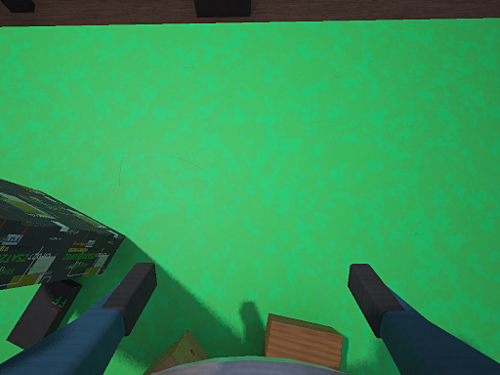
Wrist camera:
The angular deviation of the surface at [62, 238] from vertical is 0 degrees.
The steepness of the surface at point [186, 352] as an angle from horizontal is 90 degrees.
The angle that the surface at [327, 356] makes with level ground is 0 degrees.
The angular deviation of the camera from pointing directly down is 14 degrees.
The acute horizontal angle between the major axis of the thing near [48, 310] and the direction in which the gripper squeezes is 66 degrees.
